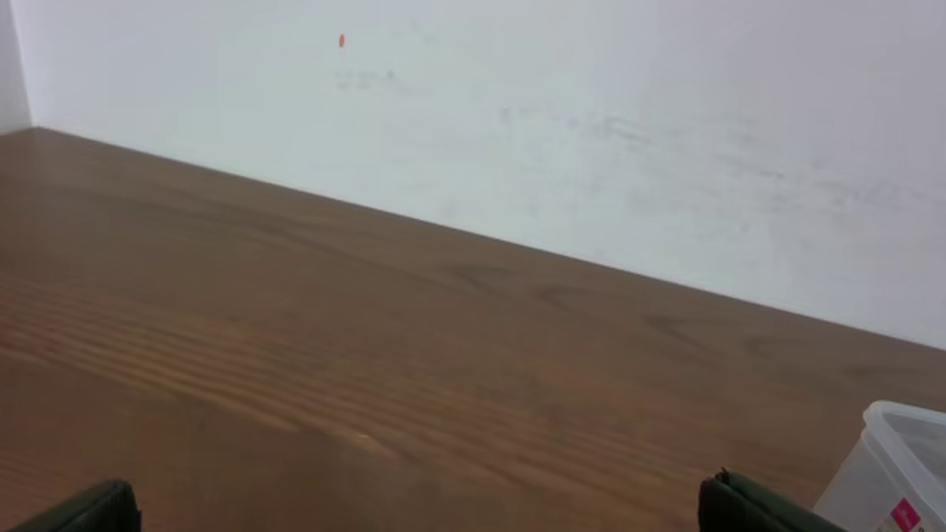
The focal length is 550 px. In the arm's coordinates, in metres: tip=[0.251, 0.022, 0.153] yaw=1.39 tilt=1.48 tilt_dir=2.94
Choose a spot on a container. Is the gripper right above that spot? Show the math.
Container: pixel (926, 483)
Spot straight below the gripper: below the picture
Gap right in the picture ~ 0.238 m
Gap up in the picture ~ 0.104 m
Picture right, in the arm's axes = (cos(yaw), sin(yaw)) = (cos(1.39), sin(1.39)) = (0.180, 0.984)
Picture up, in the arm's axes = (-sin(yaw), cos(yaw)) = (-0.984, 0.180)
Move = gap right * picture right + gap up * picture up = 0.238 * (0.180, 0.984) + 0.104 * (-0.984, 0.180) = (-0.059, 0.253) m
Goal = tip + move = (0.251, 0.022) + (-0.059, 0.253) = (0.192, 0.275) m
Length of the move = sqrt((-0.059)**2 + 0.253**2) = 0.260 m
Lined up (within 0.02 m)? 0.260 >= 0.02, so no
